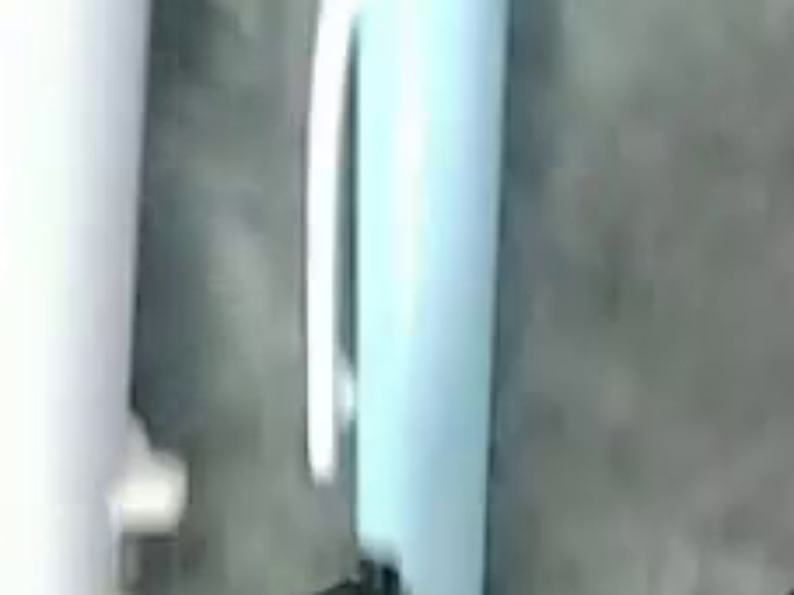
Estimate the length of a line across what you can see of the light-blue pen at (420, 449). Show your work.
Actual size ≈ 1.7 cm
Endpoints: (310, 445), (488, 452)
Size in the image = √((488 - 310)² + (452 - 445)²) = 178 px
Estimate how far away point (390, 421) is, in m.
0.13
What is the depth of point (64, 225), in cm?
12.7
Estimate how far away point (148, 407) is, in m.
0.14
